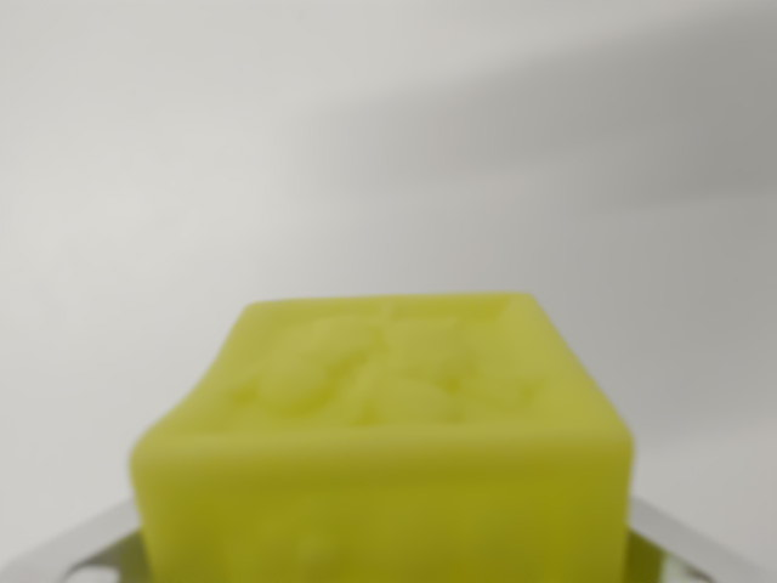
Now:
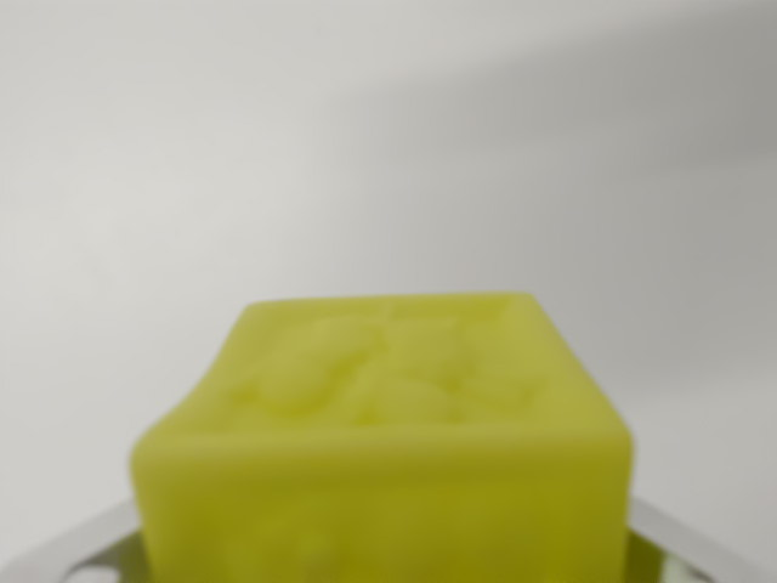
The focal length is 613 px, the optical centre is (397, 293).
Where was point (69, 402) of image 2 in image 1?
[17, 448]
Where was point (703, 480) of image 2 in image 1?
[749, 535]
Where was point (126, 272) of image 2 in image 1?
[78, 300]
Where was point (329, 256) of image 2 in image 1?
[316, 281]
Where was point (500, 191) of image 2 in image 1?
[517, 204]
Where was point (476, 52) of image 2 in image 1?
[489, 40]
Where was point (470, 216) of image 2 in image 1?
[481, 234]
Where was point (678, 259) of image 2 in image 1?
[726, 283]
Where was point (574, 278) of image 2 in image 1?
[604, 306]
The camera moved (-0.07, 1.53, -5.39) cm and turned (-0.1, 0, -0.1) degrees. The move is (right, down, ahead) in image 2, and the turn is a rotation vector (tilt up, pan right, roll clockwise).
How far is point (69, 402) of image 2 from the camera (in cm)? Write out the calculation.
Same point in image 1: (17, 448)
Lens distortion: small
Without the rotation = (17, 448) rotated by (0.1, 0, 0.1) degrees = (17, 446)
Shift in x = 17 − 69 = -52 px
Pixels from centre = 17 − 397 = -380 px
Depth = (focal length × move right − pixels from centre × move ahead) / shift = (613 × (-0.07) − (-380) × (-5.39)) / (-52) = (-42.91 − 2048.2) / (-52) = -2091.11 / (-52) = 40.2 cm
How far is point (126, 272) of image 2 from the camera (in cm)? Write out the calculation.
Same point in image 1: (78, 300)
Lens distortion: small
Without the rotation = (78, 300) rotated by (0.1, 0, 0.1) degrees = (78, 298)
Shift in x = 78 − 126 = -48 px
Pixels from centre = 78 − 397 = -319 px
Depth = (focal length × move right − pixels from centre × move ahead) / shift = (613 × (-0.07) − (-319) × (-5.39)) / (-48) = (-42.91 − 1719.41) / (-48) = -1762.32 / (-48) = 36.7 cm
